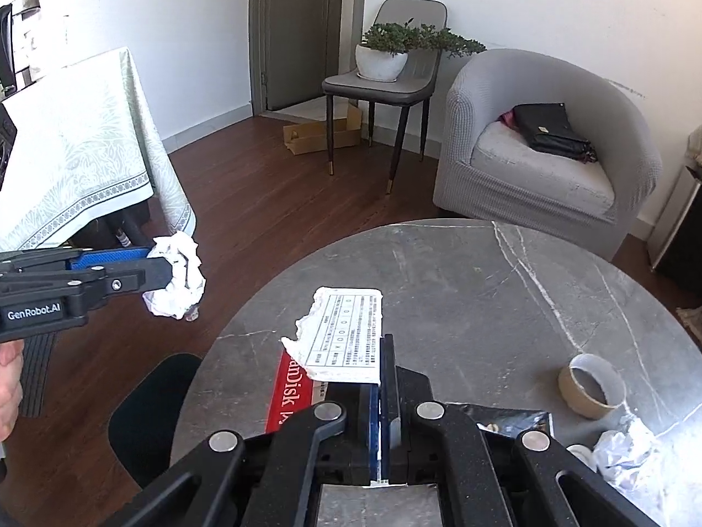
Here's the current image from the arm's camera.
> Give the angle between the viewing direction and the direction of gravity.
about 47°
